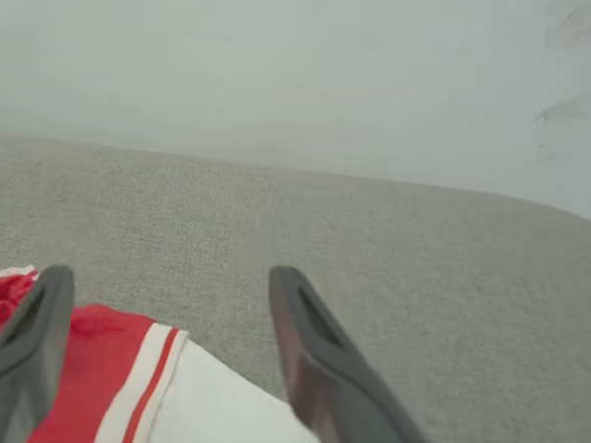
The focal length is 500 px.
How much extra depth does point (182, 130) have over point (576, 348)? In cm, please. -> It's 25.2 cm farther away.
Is point (228, 406) set back farther from the camera than point (62, 109)? -> No
How much is the distance from point (228, 406) to point (576, 348)? In cm, please. -> Somewhere around 20.0 cm.
checking depth order, point (99, 317) or point (351, 375) nearer the camera? -> It looks like point (351, 375) is nearer.
Range to point (250, 402)? In cm, please. -> The depth is 21.0 cm.
How much is the distance from point (250, 402) to point (62, 109)? In cm, please. -> They're about 45.1 cm apart.
how far between point (351, 375) and point (182, 130)
In cm, please. -> That's roughly 50.7 cm.
